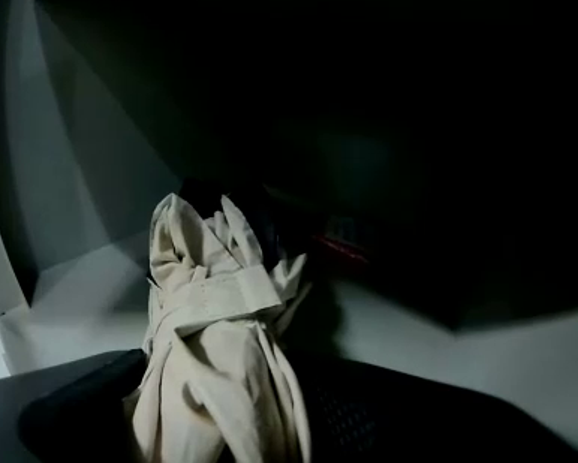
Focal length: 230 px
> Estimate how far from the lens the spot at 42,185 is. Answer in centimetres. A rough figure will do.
9
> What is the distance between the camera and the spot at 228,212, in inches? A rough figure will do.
4
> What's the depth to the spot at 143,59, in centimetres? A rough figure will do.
13
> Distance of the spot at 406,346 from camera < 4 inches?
no
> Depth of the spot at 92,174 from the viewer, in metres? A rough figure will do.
0.13
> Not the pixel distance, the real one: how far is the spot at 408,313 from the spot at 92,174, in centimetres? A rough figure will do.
30
